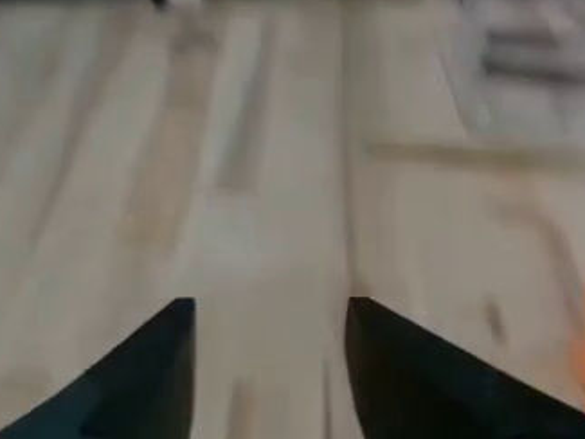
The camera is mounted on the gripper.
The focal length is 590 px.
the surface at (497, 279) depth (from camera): 13 inches
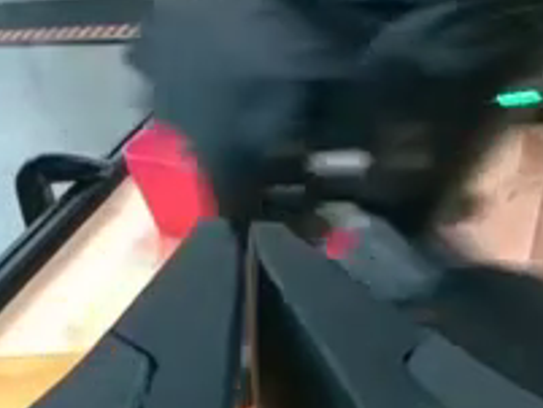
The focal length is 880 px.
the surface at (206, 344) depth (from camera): 3 inches
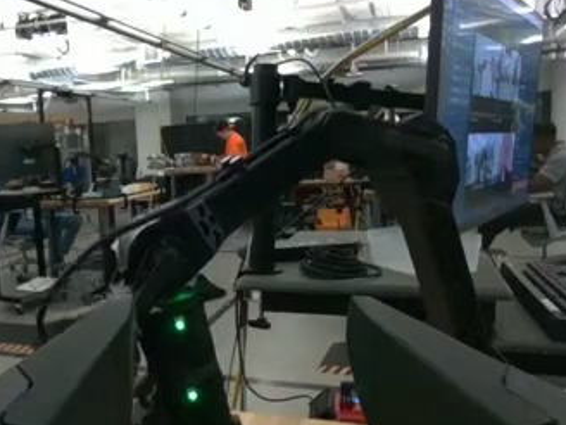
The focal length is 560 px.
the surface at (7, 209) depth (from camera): 162 inches
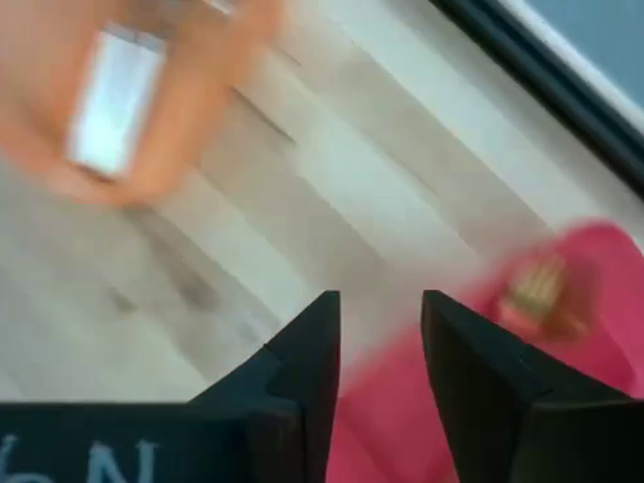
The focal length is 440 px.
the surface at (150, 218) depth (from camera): 11 inches
